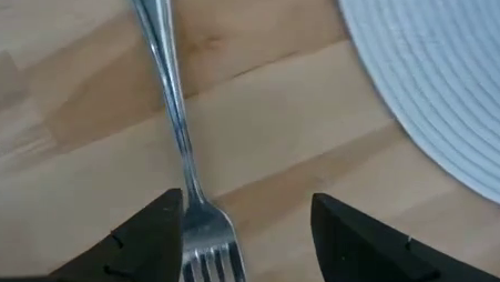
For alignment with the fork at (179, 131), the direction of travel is left.
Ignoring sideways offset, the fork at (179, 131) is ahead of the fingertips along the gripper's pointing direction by 4.5 centimeters.
